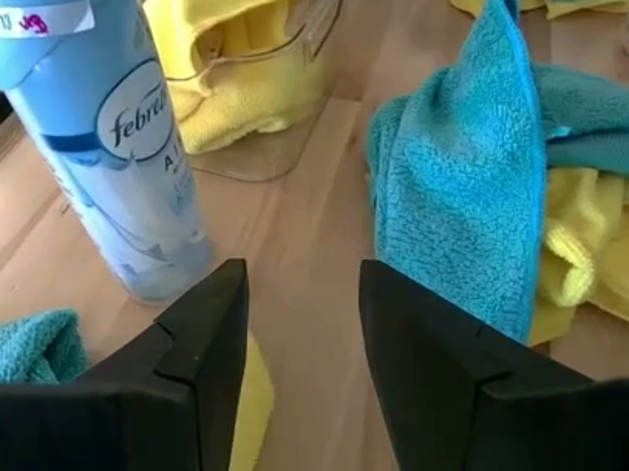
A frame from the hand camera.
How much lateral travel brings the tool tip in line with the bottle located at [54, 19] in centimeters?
Left: 7.2 cm.

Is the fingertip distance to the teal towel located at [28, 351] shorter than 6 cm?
No.

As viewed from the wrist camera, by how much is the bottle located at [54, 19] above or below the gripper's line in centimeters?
Up: 5.5 cm.

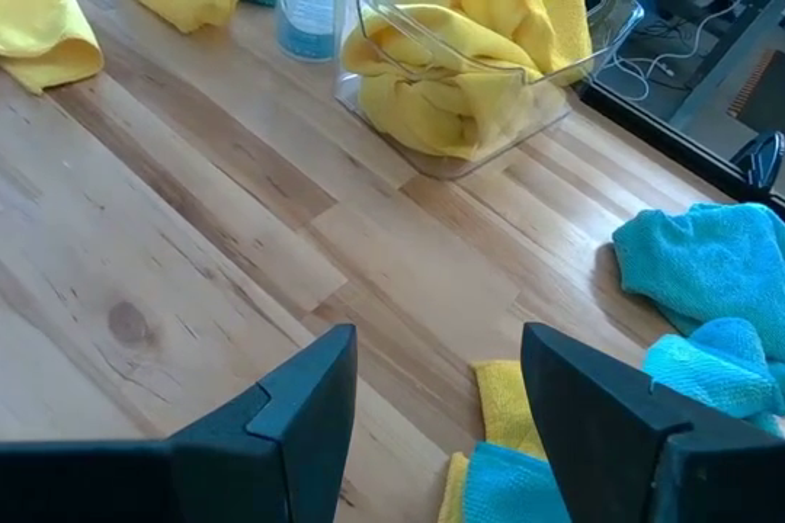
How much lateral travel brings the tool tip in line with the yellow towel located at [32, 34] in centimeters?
Left: 28.2 cm.

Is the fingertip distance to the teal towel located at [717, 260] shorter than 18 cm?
No.

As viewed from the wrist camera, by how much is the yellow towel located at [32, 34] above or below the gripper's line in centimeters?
Up: 9.2 cm.

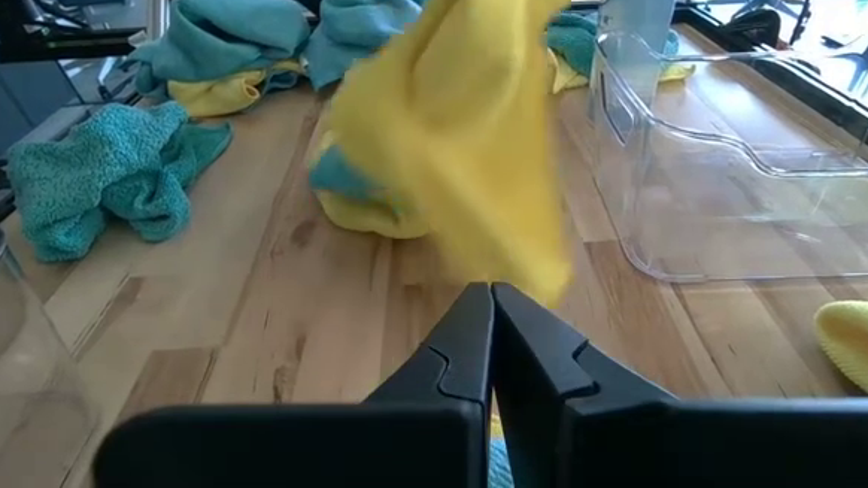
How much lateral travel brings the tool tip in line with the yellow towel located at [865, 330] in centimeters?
Right: 18.9 cm.

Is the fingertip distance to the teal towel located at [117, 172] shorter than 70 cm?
Yes.

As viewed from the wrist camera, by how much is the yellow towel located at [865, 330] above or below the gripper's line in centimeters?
Down: 7.6 cm.

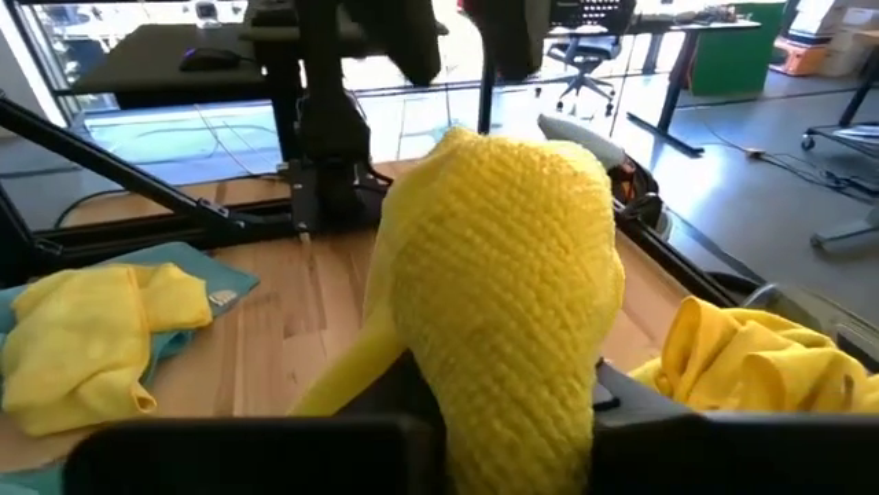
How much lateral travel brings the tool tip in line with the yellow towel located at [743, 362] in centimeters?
Right: 17.6 cm.

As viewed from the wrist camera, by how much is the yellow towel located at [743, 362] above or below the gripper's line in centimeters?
Down: 10.9 cm.

